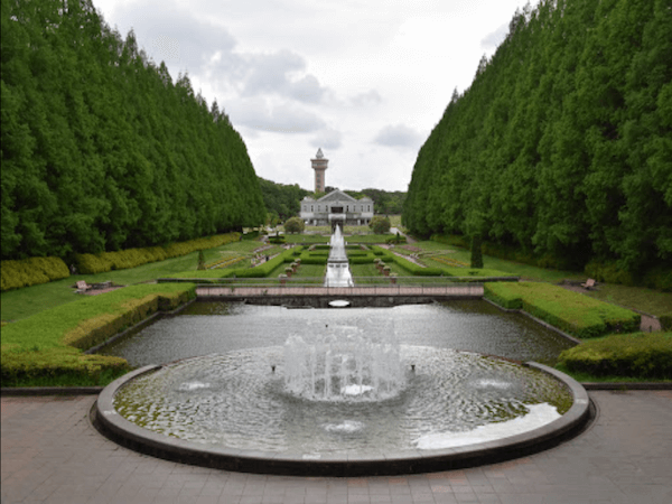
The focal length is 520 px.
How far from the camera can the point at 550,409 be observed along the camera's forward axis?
870 cm

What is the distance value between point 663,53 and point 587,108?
4.29m

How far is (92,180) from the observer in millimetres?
26875

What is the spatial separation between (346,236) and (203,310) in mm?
58810

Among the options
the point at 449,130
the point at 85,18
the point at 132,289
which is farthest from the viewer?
the point at 449,130

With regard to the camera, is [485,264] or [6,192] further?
[485,264]

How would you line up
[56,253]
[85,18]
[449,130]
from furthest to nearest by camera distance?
[449,130], [85,18], [56,253]

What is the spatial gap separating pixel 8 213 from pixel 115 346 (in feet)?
28.9

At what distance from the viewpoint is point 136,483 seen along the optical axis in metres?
6.23

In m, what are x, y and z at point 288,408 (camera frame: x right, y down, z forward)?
(-0.80, 2.64, 8.85)

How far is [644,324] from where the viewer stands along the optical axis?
1584 cm

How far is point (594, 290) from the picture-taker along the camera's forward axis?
70.3 feet

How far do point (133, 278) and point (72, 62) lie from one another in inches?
444

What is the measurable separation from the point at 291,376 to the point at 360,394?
1.73 meters

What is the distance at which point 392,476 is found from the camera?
645 centimetres

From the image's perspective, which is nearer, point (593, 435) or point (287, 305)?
point (593, 435)

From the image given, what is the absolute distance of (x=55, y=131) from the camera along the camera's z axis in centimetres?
2316

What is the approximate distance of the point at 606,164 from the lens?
21.7 m

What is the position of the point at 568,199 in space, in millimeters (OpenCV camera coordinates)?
(11053, -2477, 24938)

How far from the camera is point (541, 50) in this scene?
104 feet

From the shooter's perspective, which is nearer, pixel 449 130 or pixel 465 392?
pixel 465 392

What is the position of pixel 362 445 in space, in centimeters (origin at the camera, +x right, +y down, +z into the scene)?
(37, 270, 733)

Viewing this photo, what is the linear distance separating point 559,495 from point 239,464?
12.5ft
